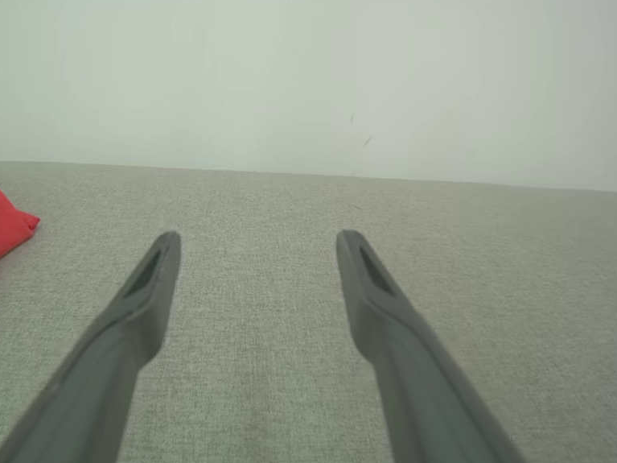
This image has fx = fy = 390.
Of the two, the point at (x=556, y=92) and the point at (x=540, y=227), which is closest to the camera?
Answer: The point at (x=540, y=227), by the look of it.
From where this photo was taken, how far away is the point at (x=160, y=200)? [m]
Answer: Depth: 0.358m.
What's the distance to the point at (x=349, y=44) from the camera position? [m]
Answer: It's roughly 0.576m from the lens.
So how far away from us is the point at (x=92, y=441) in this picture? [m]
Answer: I'd say 0.056m.
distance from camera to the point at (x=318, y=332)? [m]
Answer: Somewhere near 0.244m.
